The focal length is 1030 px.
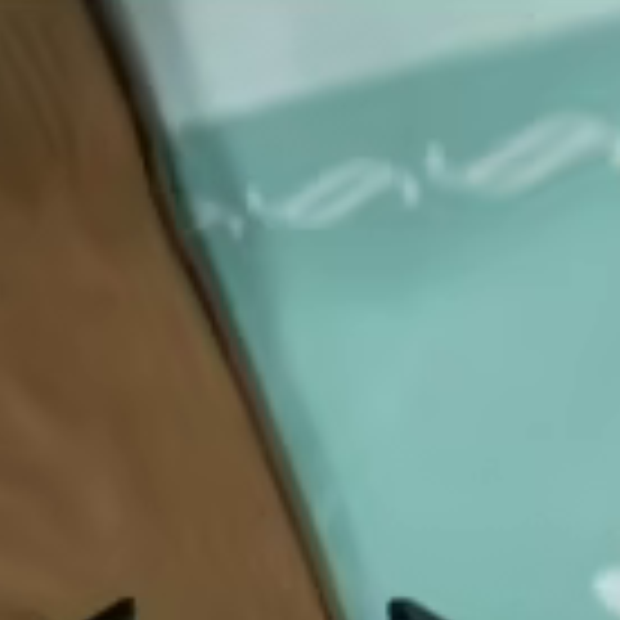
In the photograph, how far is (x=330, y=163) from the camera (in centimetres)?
19.7

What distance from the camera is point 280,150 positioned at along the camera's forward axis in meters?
0.200

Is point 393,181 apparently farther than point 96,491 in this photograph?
No

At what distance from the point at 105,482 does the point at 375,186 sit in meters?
0.107

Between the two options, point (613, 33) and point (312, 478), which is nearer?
point (613, 33)

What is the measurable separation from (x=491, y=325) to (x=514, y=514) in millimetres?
43

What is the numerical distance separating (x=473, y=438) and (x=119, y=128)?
0.095 m

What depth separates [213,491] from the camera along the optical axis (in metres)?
0.242

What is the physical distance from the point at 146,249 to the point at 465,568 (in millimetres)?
98

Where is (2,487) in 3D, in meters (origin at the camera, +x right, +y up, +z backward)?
(-0.082, -0.047, -0.267)

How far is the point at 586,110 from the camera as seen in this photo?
0.177 metres

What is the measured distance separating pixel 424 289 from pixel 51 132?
3.27 inches

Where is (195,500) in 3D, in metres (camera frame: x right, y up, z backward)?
(-0.028, -0.046, -0.245)

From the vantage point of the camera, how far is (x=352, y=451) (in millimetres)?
223

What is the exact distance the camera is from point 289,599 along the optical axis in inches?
9.76

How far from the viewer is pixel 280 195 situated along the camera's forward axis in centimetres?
20.4

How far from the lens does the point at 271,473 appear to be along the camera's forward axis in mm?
234

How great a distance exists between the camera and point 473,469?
0.700 ft

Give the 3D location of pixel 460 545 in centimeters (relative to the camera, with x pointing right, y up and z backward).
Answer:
(3.3, -5.1, -22.3)
